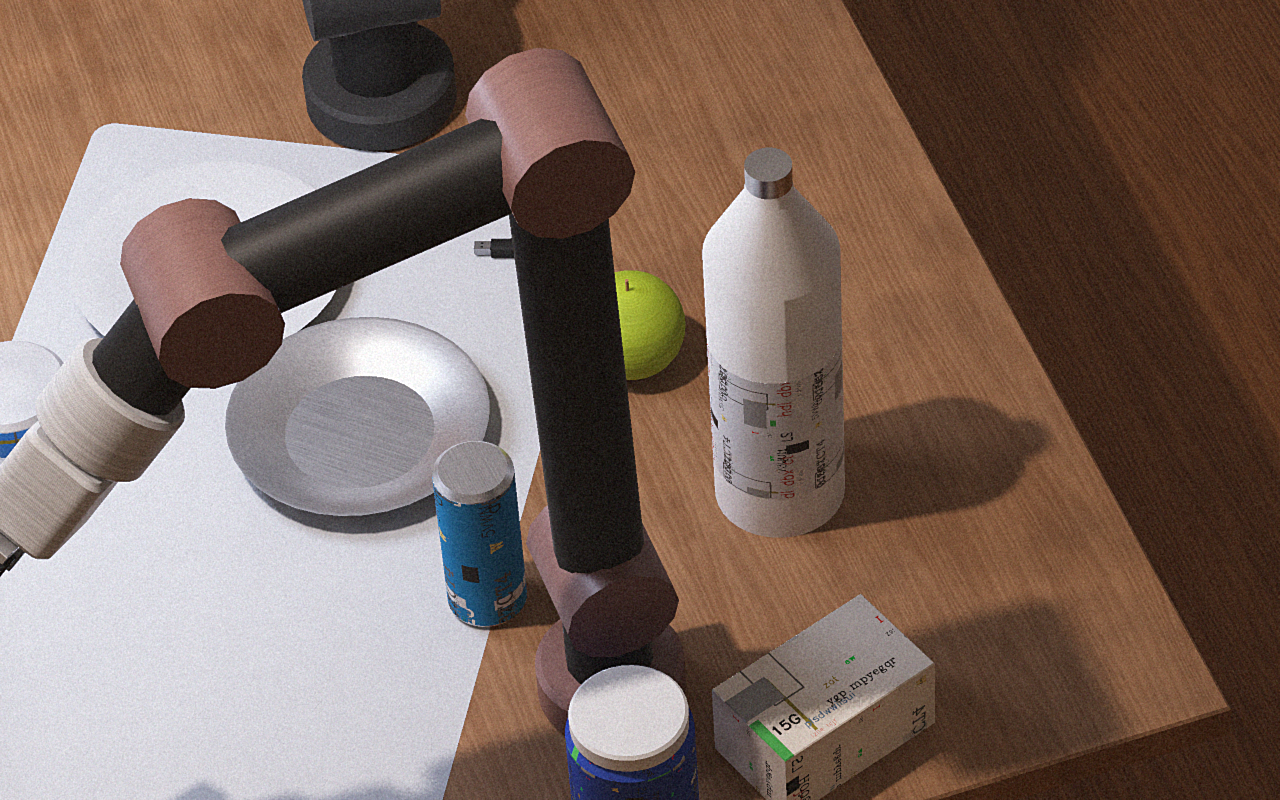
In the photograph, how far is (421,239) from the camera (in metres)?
2.49

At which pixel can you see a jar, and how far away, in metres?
(631, 738), 2.707 metres

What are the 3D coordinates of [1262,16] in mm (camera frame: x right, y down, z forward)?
(616, -380, 4394)

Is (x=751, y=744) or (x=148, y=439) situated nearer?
(x=148, y=439)

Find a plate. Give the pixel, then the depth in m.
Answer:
(355, 415), 3.058 m

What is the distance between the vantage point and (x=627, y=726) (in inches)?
106.80

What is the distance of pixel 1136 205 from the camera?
4.23 meters

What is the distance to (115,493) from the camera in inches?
119.16

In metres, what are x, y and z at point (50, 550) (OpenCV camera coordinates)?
(-0.338, 0.086, 2.543)

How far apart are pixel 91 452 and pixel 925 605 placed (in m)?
0.66

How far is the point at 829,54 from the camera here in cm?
327.9

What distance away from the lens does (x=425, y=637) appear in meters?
2.93

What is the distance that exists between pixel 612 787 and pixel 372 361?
48.5 cm

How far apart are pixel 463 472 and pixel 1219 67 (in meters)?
1.69

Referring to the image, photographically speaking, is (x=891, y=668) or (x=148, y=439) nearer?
(x=148, y=439)

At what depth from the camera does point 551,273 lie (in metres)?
2.55

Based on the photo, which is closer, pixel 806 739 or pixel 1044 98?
pixel 806 739

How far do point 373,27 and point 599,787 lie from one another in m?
0.69

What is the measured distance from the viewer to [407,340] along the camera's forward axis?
308.5 centimetres
